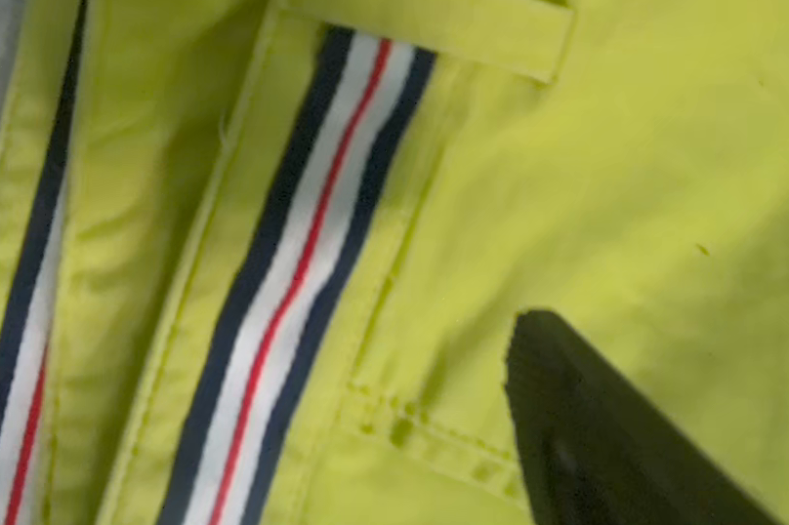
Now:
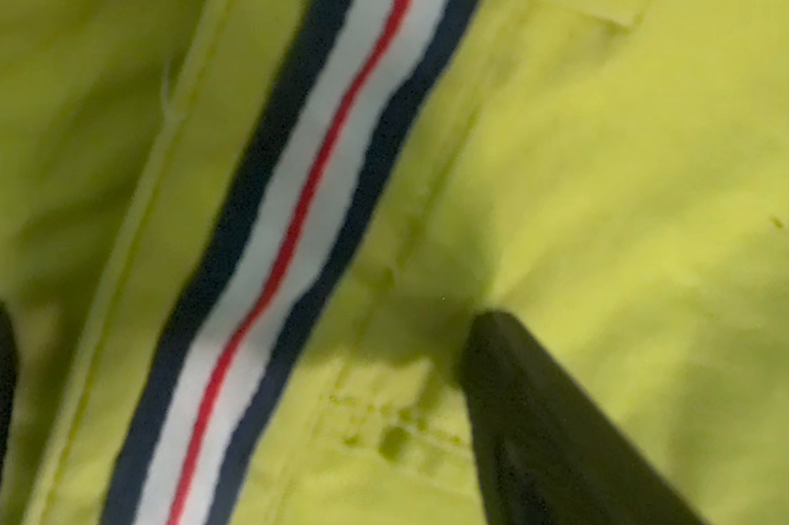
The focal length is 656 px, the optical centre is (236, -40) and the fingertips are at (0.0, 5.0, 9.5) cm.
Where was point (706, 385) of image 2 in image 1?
[655, 386]
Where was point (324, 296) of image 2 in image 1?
[337, 291]
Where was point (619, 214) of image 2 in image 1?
[568, 235]
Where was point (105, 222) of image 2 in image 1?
[179, 230]
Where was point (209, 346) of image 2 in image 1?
[253, 329]
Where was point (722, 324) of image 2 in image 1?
[664, 334]
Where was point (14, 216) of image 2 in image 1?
[111, 228]
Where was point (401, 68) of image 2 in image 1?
[383, 111]
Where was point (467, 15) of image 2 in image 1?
[427, 72]
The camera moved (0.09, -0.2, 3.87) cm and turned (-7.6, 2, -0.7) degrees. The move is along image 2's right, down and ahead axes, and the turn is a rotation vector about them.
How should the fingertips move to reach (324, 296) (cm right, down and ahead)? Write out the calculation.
Same point in image 1: (337, 291)
Lens distortion: small
Without the rotation = (337, 291) rotated by (7.6, -2, 0.7) degrees = (305, 188)
Disparity in y = 188 - 296 = -108 px
Pixels from centre = 188 - (-40) = 228 px
Depth = (focal length * move down - pixels from centre * move ahead) / disparity = (656 * (-0.2) - 228 * 3.87) / (-108) = (-131.2 - 882.36) / (-108) = -1013.56 / (-108) = 9.4 cm
Right of the camera: about 1.3 cm
Down from the camera: about 4.5 cm
Offset = (right, down, depth) - fingertips = (1.3, 4.5, 9.4) - (0.0, 5.0, 9.5) = (1.3, -0.5, -0.1) cm
Between the fingers? yes
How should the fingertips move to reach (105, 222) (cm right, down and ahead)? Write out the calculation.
Same point in image 1: (179, 230)
Lens distortion: small
Without the rotation = (179, 230) rotated by (7.6, -2, 0.7) degrees = (156, 133)
Disparity in y = 133 - 222 = -89 px
Pixels from centre = 133 - (-40) = 173 px
Depth = (focal length * move down - pixels from centre * move ahead) / disparity = (656 * (-0.2) - 173 * 3.87) / (-89) = (-131.2 - 669.51) / (-89) = -800.71 / (-89) = 9.0 cm
Right of the camera: about -1.8 cm
Down from the camera: about 3.4 cm
Offset = (right, down, depth) - fingertips = (-1.8, 3.4, 9.0) - (0.0, 5.0, 9.5) = (-1.8, -1.6, -0.5) cm
Between the fingers? maybe
